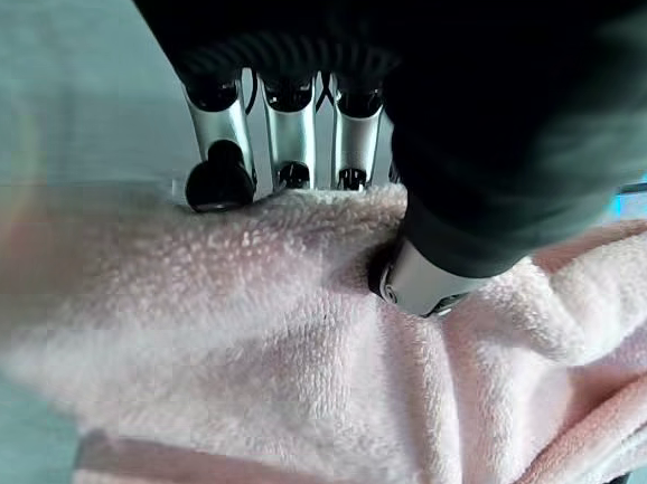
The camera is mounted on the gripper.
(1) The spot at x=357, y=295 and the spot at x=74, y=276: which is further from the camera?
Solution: the spot at x=74, y=276
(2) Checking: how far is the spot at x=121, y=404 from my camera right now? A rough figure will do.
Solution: 16cm
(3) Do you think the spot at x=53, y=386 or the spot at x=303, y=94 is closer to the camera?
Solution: the spot at x=303, y=94
